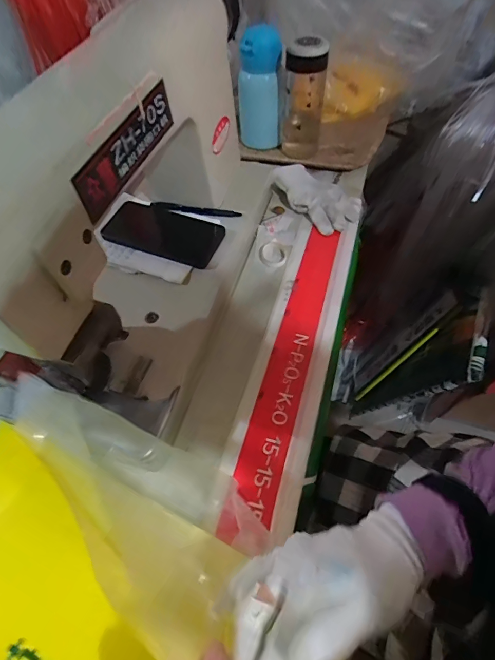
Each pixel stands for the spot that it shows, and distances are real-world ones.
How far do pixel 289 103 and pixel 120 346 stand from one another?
497 mm

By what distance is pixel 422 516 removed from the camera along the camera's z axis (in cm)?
28.6

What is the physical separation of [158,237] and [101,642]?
45.3 cm

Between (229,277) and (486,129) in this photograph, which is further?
(486,129)

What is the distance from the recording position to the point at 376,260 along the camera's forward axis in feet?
3.570

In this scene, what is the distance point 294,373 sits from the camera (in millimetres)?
481

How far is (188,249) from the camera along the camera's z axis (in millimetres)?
538

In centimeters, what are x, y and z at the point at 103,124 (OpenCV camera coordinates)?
(-11.6, -16.5, 30.8)

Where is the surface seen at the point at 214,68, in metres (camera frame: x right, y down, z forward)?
(-0.045, -0.356, 0.522)

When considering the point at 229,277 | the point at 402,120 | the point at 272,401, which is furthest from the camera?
the point at 402,120

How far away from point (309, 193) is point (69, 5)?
0.714 metres

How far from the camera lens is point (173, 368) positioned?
1.439 feet

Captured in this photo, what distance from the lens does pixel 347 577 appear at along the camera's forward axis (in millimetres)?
248

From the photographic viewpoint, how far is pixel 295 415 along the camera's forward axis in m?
0.451

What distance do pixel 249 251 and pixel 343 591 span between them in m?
0.445

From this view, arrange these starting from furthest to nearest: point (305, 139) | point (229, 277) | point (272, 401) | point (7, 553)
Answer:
point (305, 139) > point (229, 277) > point (272, 401) > point (7, 553)

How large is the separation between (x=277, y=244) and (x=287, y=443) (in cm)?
31.2

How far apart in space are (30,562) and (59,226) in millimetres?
297

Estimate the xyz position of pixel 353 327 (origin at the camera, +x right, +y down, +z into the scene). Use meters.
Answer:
(0.375, -0.010, 1.357)

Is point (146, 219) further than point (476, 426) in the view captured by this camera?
No

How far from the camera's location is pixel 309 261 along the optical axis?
58.0cm

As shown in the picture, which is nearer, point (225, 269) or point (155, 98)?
point (155, 98)

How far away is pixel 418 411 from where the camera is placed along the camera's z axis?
1173 mm
